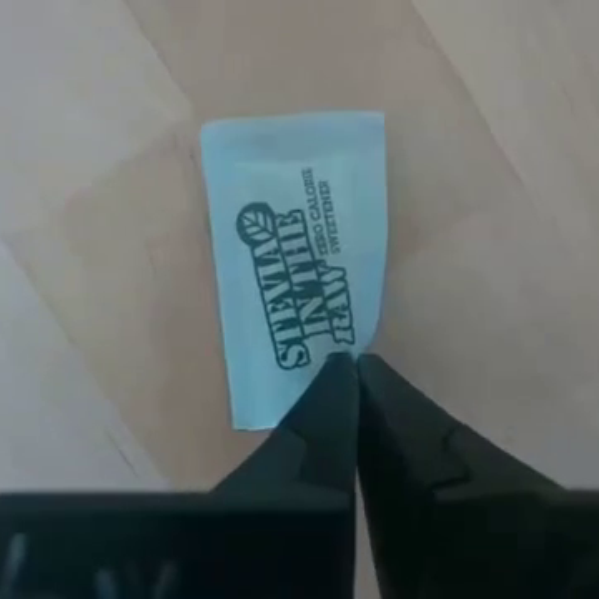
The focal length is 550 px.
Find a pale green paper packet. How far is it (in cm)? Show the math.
Pixel: (295, 167)
Opposite edges: (217, 276), (383, 263)
Size in the image = √((383 − 217)² + (276 − 263)²) = 167 px
Physical size ≈ 3.1 cm
Depth = focal length × physical size ÷ size in the image = 550 × 3.1 ÷ 167 = 10.2 cm
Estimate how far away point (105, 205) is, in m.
0.11
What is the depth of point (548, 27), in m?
0.10
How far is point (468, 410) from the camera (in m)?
0.11
